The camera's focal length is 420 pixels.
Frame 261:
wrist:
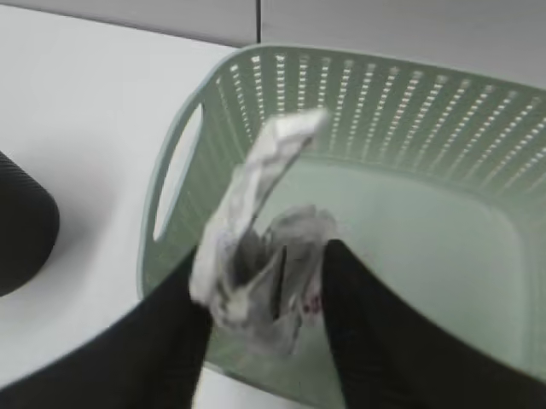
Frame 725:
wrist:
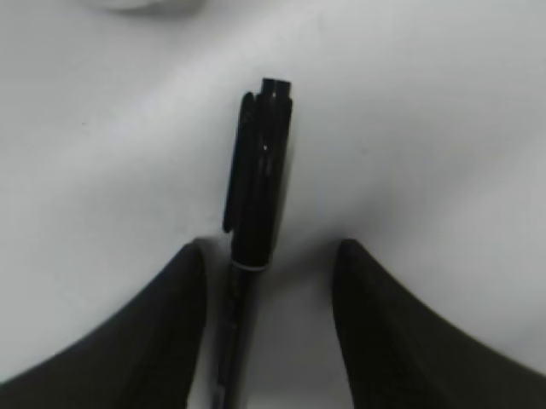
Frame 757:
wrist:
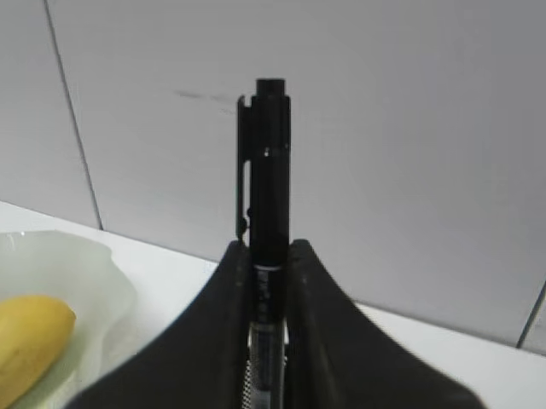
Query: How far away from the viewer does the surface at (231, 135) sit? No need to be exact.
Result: ~325 mm
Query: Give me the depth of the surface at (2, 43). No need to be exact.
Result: ~380 mm
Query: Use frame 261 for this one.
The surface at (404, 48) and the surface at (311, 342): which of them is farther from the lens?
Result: the surface at (404, 48)
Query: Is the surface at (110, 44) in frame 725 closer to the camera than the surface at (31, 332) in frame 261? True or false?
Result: true
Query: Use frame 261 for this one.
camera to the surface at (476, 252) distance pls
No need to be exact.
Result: ~238 mm
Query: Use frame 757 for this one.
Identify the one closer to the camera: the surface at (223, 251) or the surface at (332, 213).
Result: the surface at (332, 213)
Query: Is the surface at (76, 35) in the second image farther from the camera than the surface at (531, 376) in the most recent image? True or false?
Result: false
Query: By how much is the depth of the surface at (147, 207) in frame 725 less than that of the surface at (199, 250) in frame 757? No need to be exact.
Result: 289 mm
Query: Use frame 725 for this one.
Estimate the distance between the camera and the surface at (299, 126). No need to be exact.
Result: ~100 mm
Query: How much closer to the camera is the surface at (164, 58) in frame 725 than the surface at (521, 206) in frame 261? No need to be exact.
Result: 138 mm
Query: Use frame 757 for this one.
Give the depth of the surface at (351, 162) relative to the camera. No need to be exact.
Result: ~295 mm
